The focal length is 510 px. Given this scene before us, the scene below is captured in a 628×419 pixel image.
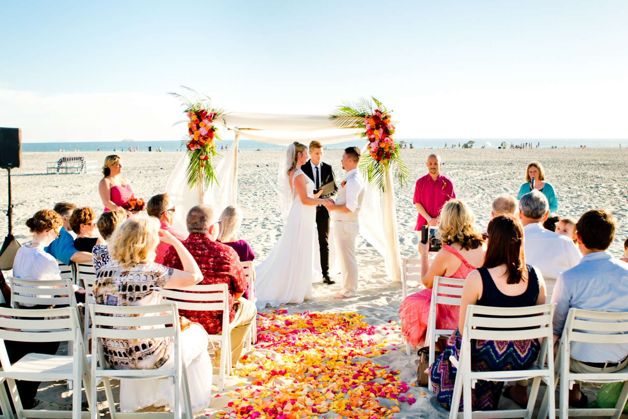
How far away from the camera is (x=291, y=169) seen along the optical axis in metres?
7.18

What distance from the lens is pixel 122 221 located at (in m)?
4.49

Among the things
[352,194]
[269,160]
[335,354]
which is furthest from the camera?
[269,160]

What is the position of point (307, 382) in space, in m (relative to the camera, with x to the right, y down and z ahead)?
(-0.06, 1.53, 4.45)

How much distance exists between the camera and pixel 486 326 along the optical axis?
3.27m

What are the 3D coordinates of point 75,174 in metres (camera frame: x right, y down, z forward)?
(-13.05, -1.93, 28.42)

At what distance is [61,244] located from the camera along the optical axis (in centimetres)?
534

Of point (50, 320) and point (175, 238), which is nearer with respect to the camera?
point (50, 320)

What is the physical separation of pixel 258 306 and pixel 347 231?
167 centimetres

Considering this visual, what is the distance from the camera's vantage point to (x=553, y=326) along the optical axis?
3667 mm

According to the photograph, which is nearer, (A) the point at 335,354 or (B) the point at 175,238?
(B) the point at 175,238

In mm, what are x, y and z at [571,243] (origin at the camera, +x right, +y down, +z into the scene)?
(2420, 316, 4705)

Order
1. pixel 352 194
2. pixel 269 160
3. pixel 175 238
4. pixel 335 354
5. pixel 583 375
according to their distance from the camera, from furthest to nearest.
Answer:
pixel 269 160
pixel 352 194
pixel 335 354
pixel 175 238
pixel 583 375

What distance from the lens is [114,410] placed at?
3623 mm

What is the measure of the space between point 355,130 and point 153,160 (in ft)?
112

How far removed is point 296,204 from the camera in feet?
23.3

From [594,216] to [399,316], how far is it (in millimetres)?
2213

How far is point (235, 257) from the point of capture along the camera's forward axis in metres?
4.63

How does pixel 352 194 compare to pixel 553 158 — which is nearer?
pixel 352 194

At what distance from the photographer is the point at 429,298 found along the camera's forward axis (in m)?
4.52

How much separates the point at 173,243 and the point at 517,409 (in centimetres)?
289

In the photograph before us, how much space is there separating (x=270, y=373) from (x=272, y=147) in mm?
74949

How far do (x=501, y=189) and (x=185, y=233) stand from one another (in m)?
16.2
